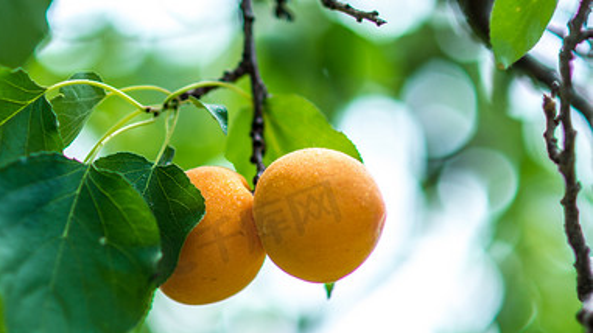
the green leaf at column 67, row 255 distance from viewpoint: 0.334 m
the pair of apricot at column 279, row 224 distance to camera: 0.375 m
the point at column 291, row 168 distance from viewpoint: 0.380 m
the apricot at column 218, row 241 depth: 0.384 m
est. distance the apricot at column 218, row 241 to the green leaf at column 67, row 255: 0.067 m
the point at column 78, row 108 vs the point at column 38, row 311 closest: the point at column 38, row 311
